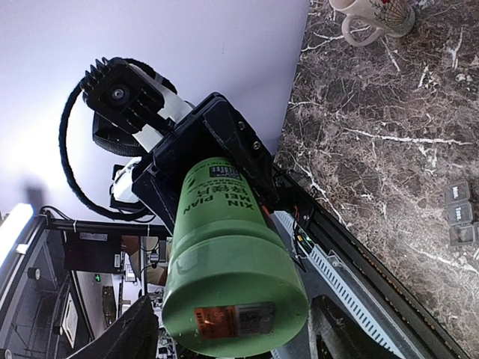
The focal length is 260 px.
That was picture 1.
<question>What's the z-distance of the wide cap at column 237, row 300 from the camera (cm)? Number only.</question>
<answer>7.0</answer>
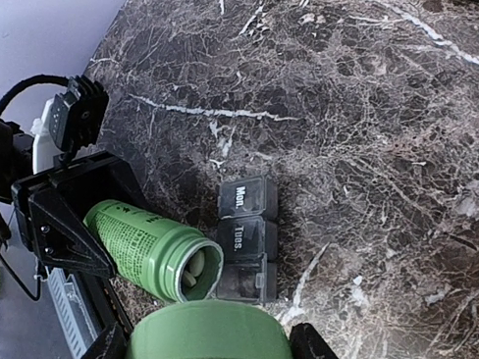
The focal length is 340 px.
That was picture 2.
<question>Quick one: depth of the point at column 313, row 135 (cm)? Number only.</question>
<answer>23.5</answer>
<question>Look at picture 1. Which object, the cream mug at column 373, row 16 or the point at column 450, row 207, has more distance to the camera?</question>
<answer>cream mug at column 373, row 16</answer>
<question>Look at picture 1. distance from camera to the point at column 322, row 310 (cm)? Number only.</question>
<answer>8.0</answer>
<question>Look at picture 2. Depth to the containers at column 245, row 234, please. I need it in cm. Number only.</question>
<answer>21.8</answer>
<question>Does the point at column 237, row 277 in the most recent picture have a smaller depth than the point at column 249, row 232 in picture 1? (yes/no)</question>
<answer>no</answer>
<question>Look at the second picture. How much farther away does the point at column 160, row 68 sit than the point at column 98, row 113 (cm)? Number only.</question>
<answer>17.9</answer>
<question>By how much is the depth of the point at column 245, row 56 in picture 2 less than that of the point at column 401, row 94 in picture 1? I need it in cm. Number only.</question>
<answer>5.3</answer>
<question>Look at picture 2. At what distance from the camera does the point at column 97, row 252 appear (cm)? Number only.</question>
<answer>20.7</answer>
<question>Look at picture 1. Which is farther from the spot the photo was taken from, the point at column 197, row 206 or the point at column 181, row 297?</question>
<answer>point at column 197, row 206</answer>
